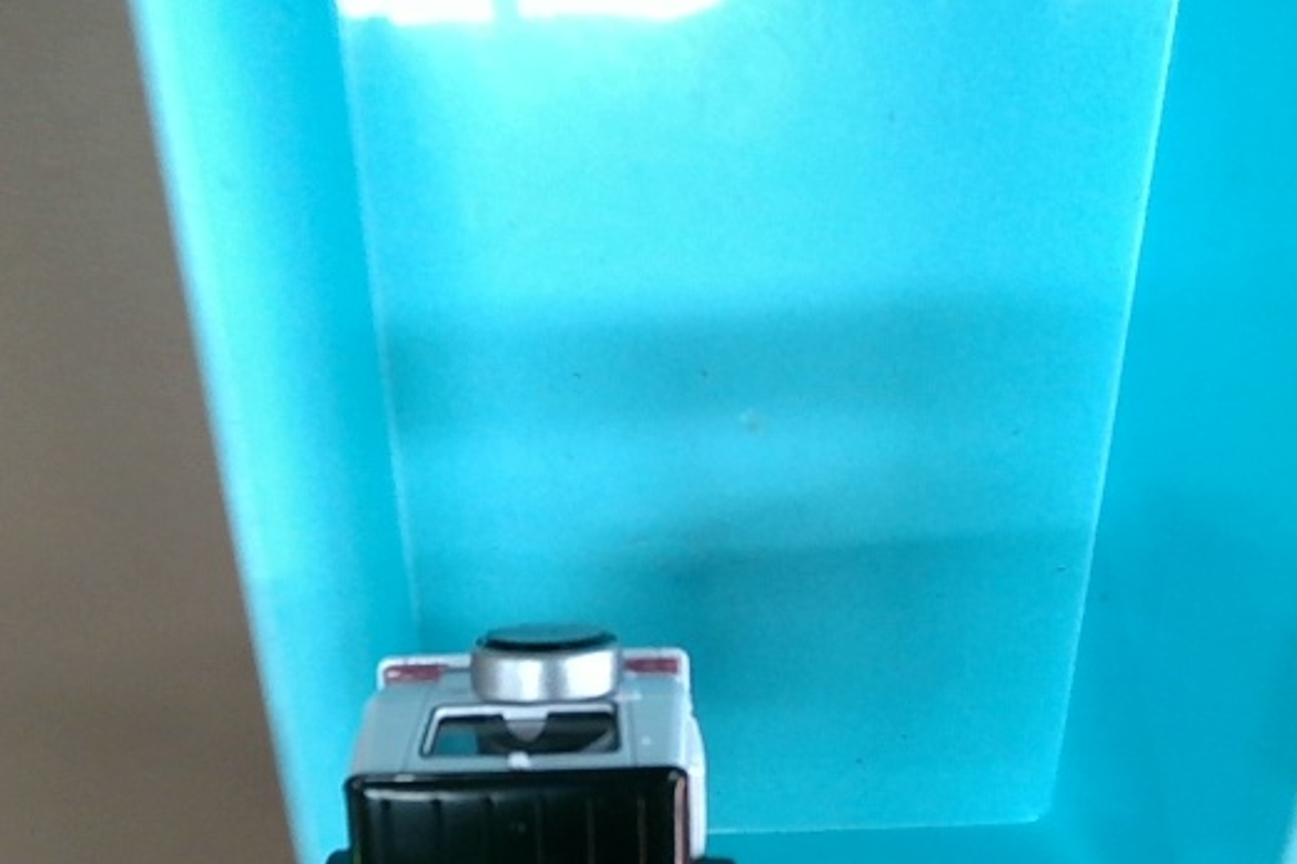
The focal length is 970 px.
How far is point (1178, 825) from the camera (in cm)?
27.0
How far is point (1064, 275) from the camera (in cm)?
27.6
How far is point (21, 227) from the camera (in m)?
0.274
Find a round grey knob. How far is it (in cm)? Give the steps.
Pixel: (524, 666)
Edge pixels: (471, 664), (621, 664)
Apparent span = 621 - 471 = 150 px
True span ≈ 2.1 cm
Distance = focal length × true span / apparent span = 970 × 2.1 / 150 = 13.6 cm
